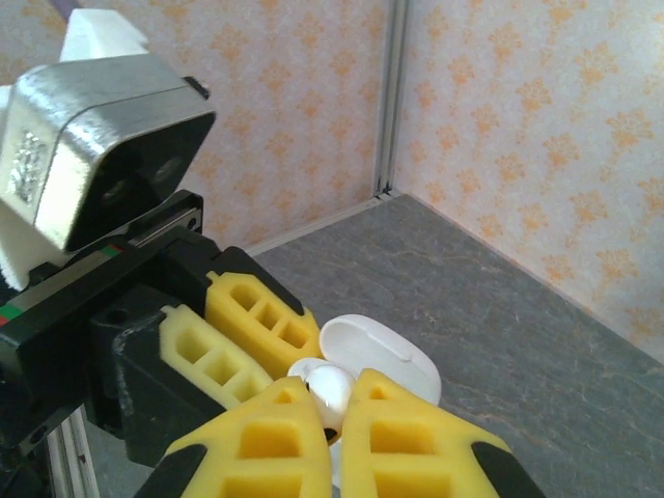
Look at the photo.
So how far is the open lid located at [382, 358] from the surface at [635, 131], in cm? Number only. 57.1
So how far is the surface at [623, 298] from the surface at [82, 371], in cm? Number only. 70.6
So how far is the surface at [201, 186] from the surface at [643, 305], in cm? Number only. 72.6
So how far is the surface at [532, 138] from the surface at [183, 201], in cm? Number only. 62.0
